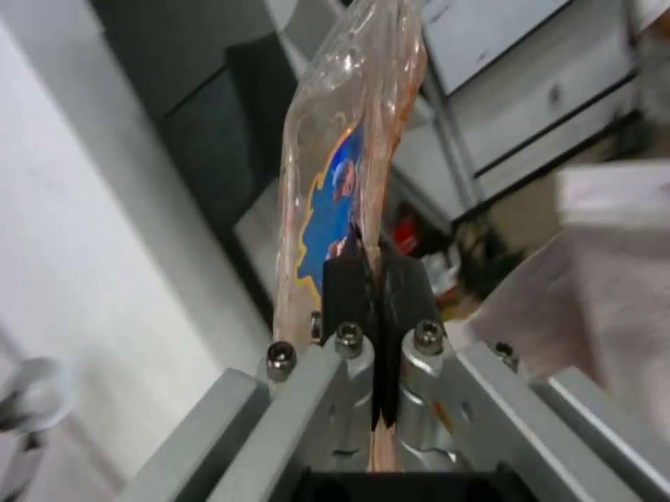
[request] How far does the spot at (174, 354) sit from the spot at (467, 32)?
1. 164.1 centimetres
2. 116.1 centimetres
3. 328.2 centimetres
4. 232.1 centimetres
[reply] 4
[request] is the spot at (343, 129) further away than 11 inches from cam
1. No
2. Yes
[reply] 1
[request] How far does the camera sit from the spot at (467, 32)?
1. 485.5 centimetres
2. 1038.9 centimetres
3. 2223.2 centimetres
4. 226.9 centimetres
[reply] 4
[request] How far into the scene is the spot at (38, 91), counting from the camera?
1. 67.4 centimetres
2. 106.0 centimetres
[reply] 1
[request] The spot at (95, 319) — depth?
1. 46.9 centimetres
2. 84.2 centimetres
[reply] 2
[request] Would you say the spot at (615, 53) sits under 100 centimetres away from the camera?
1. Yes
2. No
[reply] 2
